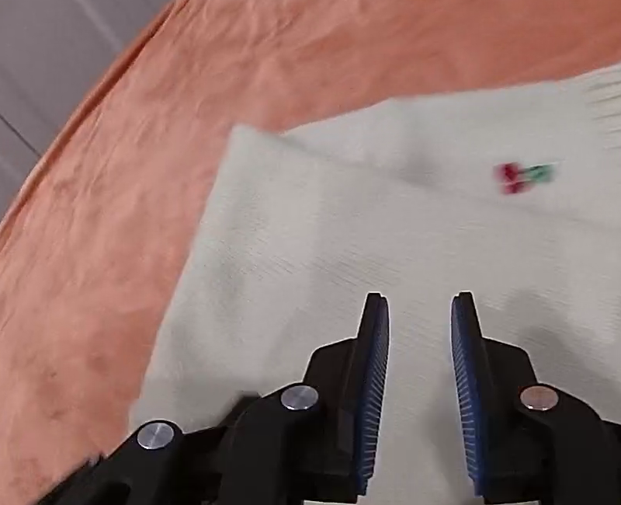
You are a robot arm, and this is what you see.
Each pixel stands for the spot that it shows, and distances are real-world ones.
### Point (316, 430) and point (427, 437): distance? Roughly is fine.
80 mm

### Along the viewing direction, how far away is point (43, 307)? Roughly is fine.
303 mm

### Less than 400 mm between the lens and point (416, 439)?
Yes

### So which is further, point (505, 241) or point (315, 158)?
Point (315, 158)

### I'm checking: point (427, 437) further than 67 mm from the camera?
Yes

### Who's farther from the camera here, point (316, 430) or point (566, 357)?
Point (566, 357)

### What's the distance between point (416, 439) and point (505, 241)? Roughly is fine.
79 mm

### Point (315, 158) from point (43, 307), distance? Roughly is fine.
226 mm

